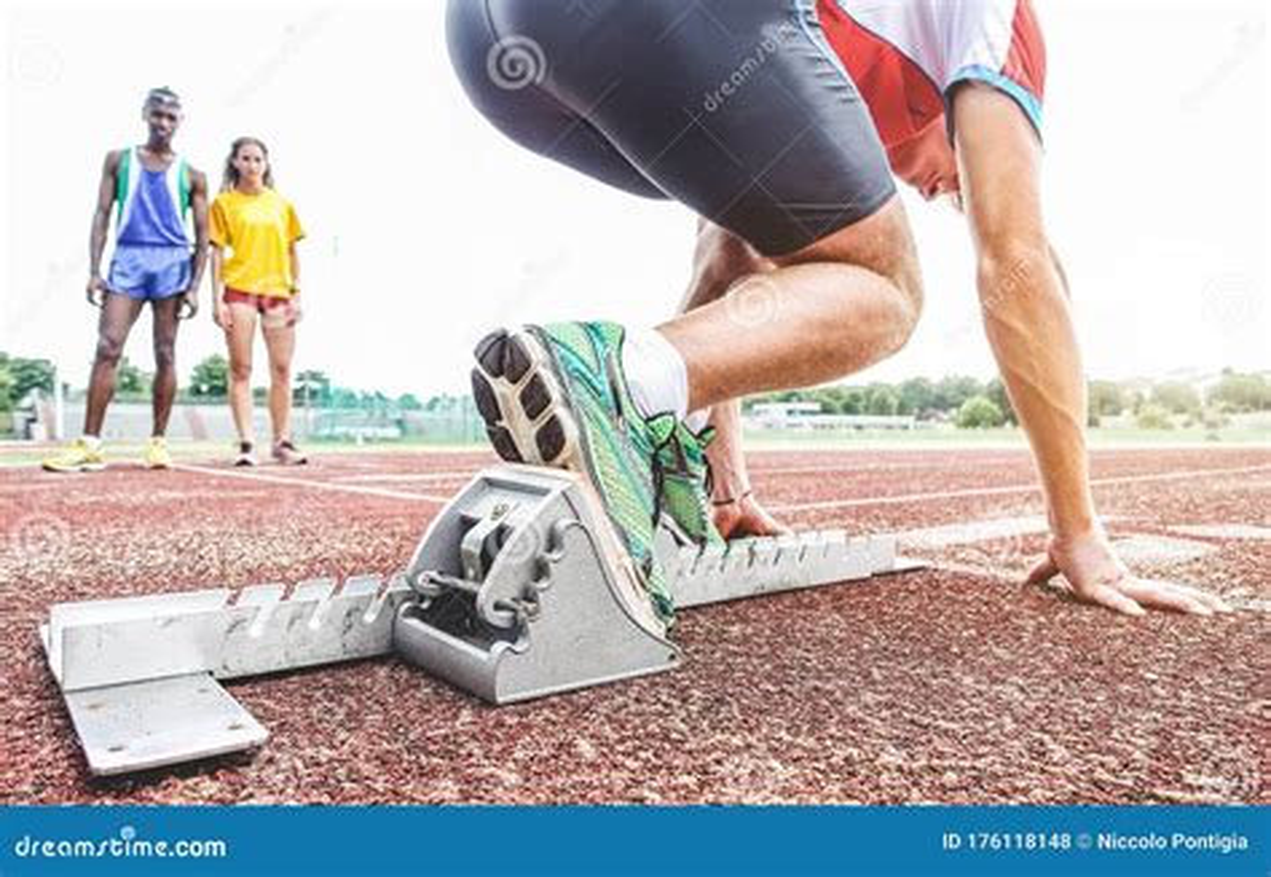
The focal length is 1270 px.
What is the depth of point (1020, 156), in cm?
128.8
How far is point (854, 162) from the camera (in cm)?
116.6
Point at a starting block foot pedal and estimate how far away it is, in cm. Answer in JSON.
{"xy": [524, 594], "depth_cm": 98.9}
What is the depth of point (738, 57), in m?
1.153
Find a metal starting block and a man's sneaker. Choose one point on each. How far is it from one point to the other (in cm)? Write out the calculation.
Metal starting block: at (443, 620), depth ≈ 107.2 cm
Man's sneaker: at (583, 435), depth ≈ 103.2 cm
Offset in the image plane ≈ 19.6 cm
Depth offset = 107.2 − 103.2 = 4.0 cm
Total distance = √(offset in the image plane² + depth offset²) = √(19.6² + 4.0²) = 20.0 cm
